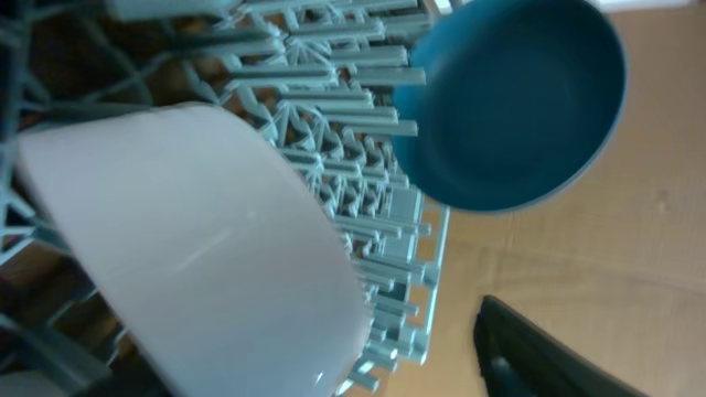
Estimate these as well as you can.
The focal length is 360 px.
How much further from the camera does the dishwasher rack located at [375, 210] appear to be than the spot at pixel [589, 162]? Measure in inches. -> 9.0 in
Of the spot at pixel [466, 71] and the spot at pixel [21, 335], which is a longer way from the camera? -> The spot at pixel [466, 71]
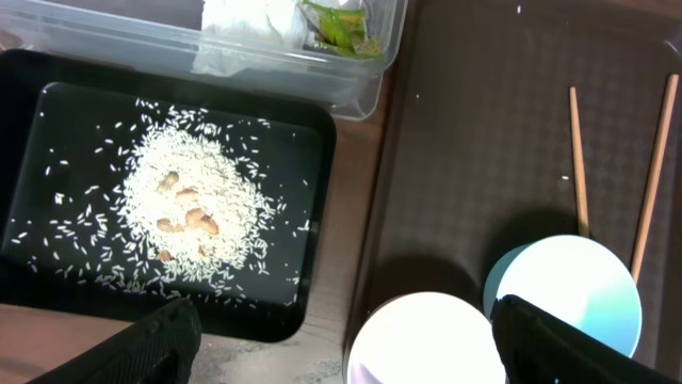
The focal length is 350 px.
Of the spot at pixel [451, 291] and the spot at pixel [91, 43], which is a longer way from the camera? -> The spot at pixel [451, 291]
